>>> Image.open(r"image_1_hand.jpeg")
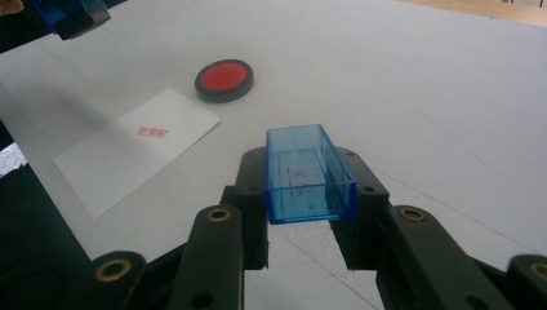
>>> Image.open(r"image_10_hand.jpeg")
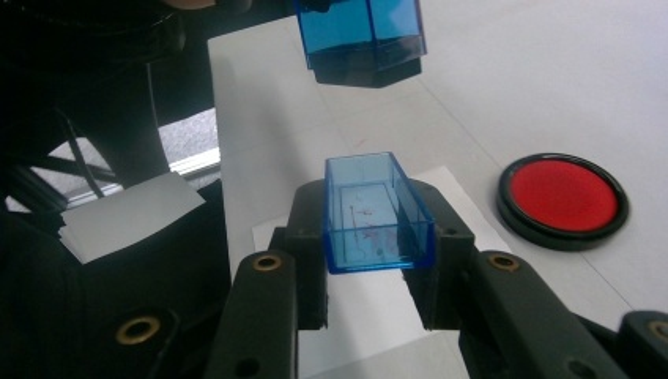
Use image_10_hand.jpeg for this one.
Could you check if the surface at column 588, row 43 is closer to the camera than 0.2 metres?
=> No.
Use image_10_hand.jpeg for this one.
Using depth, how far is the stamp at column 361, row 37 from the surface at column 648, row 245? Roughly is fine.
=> 0.20 metres.
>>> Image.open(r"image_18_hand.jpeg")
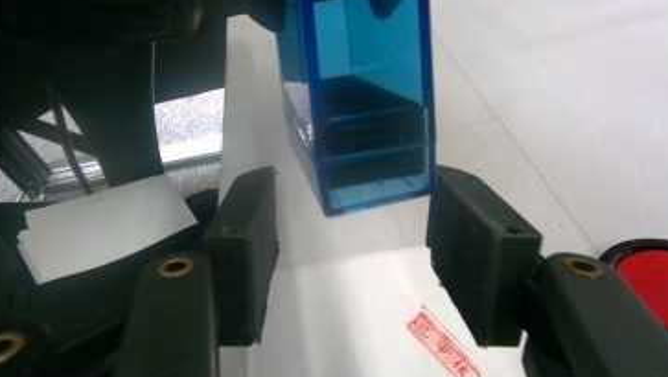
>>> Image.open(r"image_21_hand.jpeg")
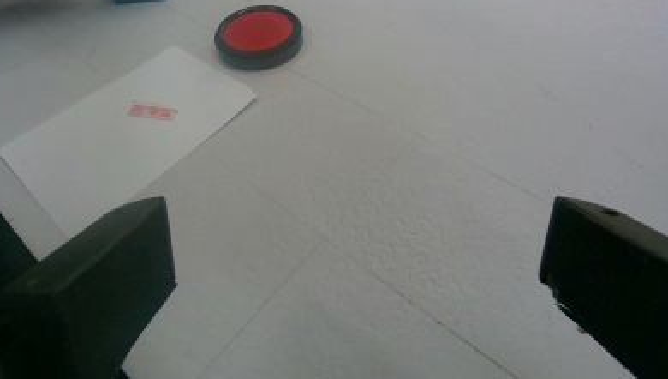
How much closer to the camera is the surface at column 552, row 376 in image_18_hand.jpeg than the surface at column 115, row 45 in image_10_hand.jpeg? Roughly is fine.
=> 0.24 metres.
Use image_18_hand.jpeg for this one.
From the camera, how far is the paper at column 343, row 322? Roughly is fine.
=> 0.20 metres.
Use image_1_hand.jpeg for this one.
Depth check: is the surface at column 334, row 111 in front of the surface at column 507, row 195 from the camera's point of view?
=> No.
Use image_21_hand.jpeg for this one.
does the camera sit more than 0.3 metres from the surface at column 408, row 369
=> No.
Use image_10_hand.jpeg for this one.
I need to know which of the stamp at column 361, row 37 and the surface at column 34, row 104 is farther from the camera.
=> The surface at column 34, row 104.
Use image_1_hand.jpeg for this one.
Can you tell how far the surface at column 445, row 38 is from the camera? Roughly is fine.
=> 0.34 metres.
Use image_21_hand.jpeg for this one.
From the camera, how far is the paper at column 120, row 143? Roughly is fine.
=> 0.24 metres.
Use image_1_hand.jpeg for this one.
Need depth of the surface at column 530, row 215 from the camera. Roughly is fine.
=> 0.19 metres.
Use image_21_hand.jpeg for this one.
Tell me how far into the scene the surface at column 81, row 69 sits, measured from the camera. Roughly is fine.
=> 0.29 metres.
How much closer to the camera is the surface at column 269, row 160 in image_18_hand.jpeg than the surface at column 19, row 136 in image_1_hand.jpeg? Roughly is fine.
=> 0.04 metres.
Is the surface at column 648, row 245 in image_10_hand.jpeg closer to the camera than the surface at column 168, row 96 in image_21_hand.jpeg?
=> Yes.
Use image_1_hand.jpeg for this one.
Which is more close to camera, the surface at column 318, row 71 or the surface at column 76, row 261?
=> The surface at column 76, row 261.
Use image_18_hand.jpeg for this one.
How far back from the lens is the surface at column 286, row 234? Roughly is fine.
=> 0.24 metres.
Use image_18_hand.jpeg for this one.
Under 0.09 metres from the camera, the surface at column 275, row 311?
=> No.
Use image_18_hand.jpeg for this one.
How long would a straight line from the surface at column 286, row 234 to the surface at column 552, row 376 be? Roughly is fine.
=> 0.18 metres.
